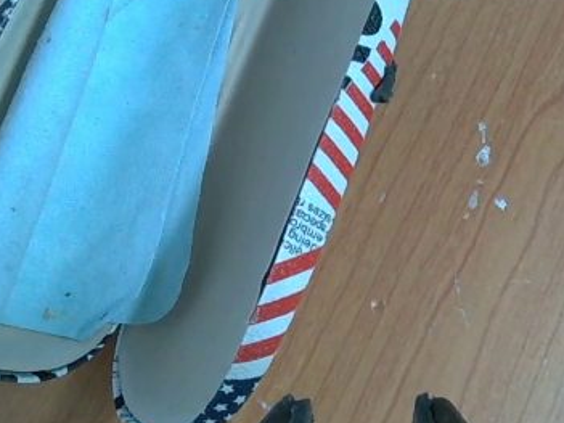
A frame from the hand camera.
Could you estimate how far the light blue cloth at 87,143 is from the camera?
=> I'd estimate 17.3 centimeters.
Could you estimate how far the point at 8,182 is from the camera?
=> I'd estimate 15.8 centimeters.
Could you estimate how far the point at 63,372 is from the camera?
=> I'd estimate 16.5 centimeters.
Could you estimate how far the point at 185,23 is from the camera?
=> I'd estimate 19.4 centimeters.
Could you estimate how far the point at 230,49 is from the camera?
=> I'd estimate 19.7 centimeters.
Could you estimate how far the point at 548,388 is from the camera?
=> I'd estimate 18.1 centimeters.
